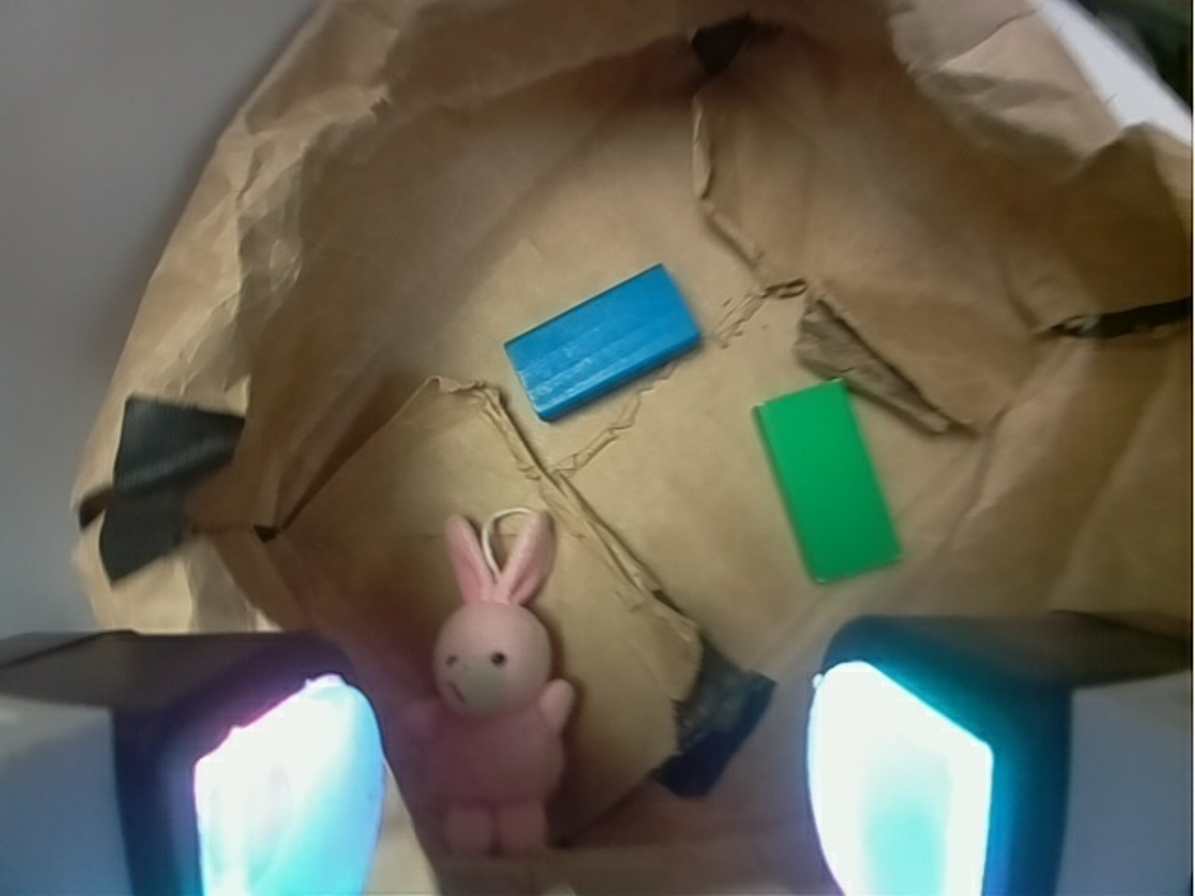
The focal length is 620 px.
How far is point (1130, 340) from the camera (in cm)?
15.3
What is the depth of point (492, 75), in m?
0.18
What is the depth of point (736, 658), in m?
0.21
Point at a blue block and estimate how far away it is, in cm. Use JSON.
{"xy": [637, 325], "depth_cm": 21.1}
